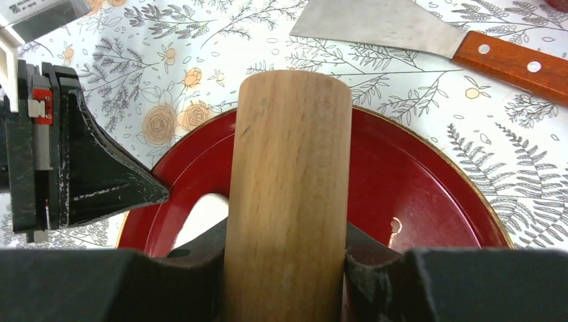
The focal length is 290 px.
Q: If the photo were flipped horizontally, which side would the red plate seen at (412, 194) be on, left or right?
A: left
Q: Which way, left or right, should you tell someone standing behind the camera and facing the same way to turn so the red plate seen at (412, 194) is straight ahead?
A: right
